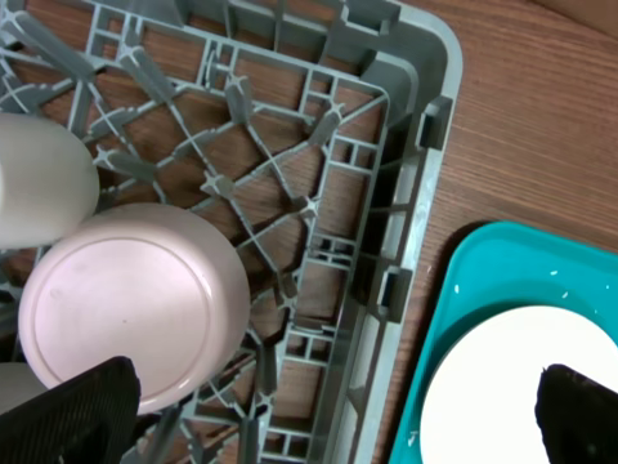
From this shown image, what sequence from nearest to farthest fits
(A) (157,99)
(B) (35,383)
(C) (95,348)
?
1. (C) (95,348)
2. (B) (35,383)
3. (A) (157,99)

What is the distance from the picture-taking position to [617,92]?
341 mm

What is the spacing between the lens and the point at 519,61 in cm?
33.1

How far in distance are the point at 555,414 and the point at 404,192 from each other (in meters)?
0.17

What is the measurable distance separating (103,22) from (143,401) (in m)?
0.24

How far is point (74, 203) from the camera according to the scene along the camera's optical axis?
0.738ft

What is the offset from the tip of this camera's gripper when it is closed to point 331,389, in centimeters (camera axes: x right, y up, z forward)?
(1.0, -7.3, 18.8)

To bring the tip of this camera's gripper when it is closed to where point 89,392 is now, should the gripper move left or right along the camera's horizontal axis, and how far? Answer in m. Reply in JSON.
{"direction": "left", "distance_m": 0.047}

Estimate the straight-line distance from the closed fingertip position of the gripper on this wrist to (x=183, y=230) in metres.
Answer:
0.15

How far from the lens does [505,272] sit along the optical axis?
33.0 centimetres

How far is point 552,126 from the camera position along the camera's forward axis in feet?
1.10

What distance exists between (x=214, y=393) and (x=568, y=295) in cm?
29.3

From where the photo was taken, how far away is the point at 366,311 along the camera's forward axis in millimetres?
257

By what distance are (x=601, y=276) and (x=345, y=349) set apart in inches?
9.47

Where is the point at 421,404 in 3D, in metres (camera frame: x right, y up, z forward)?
(0.090, -0.136, 0.325)

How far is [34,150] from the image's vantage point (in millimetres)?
200

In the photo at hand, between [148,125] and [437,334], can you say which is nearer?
[148,125]

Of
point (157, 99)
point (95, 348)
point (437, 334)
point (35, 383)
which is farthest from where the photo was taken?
point (437, 334)

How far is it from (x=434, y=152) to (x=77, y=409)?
0.19 metres

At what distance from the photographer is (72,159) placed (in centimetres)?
22.9

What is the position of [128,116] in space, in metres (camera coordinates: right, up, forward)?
(-0.117, 0.075, 0.280)

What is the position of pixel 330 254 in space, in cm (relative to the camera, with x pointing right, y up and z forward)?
(1.6, -1.6, 29.8)

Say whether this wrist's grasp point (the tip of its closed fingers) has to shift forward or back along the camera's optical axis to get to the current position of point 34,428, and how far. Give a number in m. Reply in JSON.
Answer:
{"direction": "back", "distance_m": 0.028}

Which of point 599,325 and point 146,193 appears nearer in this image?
point 146,193

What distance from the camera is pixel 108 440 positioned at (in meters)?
0.09

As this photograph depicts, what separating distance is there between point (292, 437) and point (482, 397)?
15.2cm

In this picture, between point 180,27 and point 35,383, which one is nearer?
point 35,383
